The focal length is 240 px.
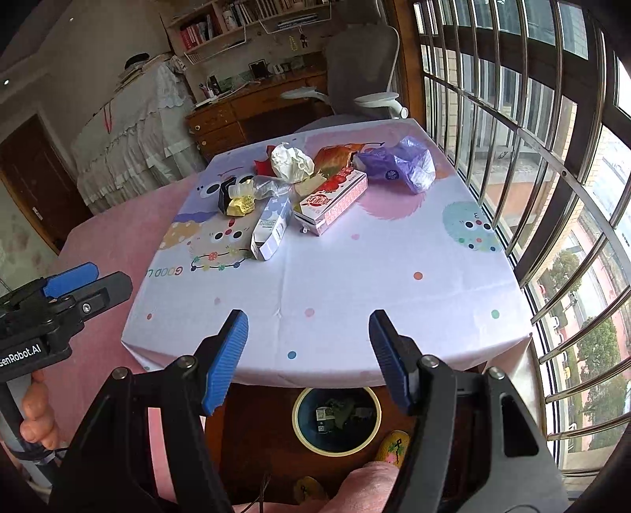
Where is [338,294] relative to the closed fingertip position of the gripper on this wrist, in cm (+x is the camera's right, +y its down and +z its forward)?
(3.7, 2.5, 18.4)

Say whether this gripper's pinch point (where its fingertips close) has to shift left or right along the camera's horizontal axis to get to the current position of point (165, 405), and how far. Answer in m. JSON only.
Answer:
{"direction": "left", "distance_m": 0.043}

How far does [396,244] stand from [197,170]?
5.682 feet

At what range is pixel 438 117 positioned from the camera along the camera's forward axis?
39.57 inches

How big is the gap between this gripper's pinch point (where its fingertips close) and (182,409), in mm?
87

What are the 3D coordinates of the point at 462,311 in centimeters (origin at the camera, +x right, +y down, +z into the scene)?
(18.8, 7.9, 24.8)

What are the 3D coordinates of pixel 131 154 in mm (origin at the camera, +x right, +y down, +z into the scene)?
(-1392, -726, 1419)

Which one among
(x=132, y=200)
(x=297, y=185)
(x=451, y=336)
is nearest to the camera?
(x=451, y=336)

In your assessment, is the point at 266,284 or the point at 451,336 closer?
the point at 451,336

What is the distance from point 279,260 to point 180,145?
1574 millimetres

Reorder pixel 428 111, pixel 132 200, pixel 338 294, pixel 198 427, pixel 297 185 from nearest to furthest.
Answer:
pixel 198 427
pixel 338 294
pixel 297 185
pixel 428 111
pixel 132 200

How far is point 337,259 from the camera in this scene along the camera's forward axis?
350 millimetres

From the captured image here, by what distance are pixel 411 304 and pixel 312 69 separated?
1601mm

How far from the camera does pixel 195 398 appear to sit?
0.060 meters

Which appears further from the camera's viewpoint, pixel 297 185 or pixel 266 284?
pixel 297 185

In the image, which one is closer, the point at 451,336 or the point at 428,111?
the point at 451,336

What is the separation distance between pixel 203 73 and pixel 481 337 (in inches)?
83.96

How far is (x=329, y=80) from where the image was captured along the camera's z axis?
1.093 meters

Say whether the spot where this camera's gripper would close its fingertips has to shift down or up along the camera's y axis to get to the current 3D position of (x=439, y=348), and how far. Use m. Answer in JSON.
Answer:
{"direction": "down", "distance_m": 0.079}

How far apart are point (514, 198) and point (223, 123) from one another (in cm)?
202.9

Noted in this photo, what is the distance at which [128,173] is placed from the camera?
1.503 meters

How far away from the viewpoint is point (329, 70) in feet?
3.474

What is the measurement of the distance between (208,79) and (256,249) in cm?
183.9

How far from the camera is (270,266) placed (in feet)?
1.220

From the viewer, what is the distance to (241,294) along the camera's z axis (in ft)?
1.152

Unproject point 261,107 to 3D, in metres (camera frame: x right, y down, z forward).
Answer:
(-0.294, -0.874, 1.310)

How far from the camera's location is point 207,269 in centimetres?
40.3
